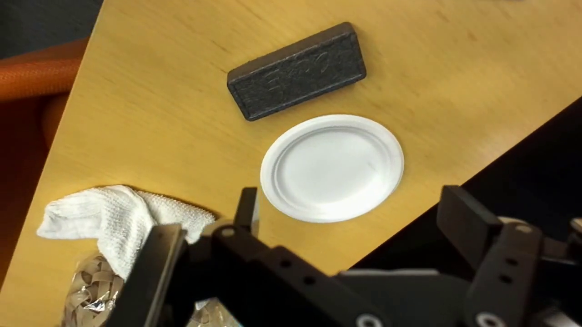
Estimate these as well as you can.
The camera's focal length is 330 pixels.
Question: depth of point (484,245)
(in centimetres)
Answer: ~12.6 centimetres

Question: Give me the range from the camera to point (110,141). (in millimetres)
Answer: ~377 millimetres

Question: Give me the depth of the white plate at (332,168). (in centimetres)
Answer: ~41.2 centimetres

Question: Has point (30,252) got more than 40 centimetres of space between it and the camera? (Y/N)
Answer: Y

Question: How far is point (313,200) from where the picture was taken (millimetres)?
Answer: ~449 millimetres

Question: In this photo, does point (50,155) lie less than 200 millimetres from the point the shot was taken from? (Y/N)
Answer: N

